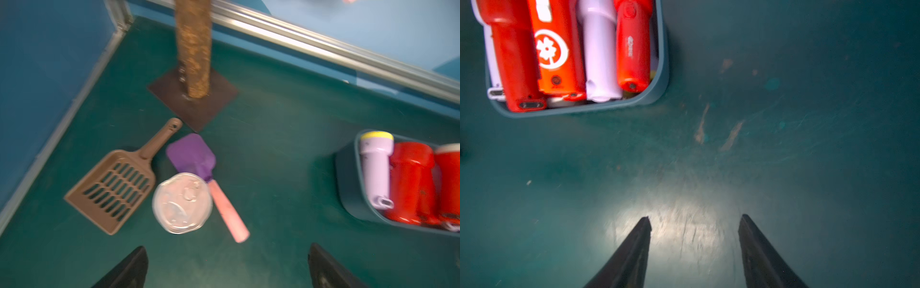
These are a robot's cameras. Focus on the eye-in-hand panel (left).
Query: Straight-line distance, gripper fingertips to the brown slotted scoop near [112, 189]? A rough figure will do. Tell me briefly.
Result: Measured at the fingertips, my distance to the brown slotted scoop near [112, 189] is 250mm.
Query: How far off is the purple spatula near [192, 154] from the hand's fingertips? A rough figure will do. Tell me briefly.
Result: Right now, the purple spatula near [192, 154] is 205mm from the gripper tips.
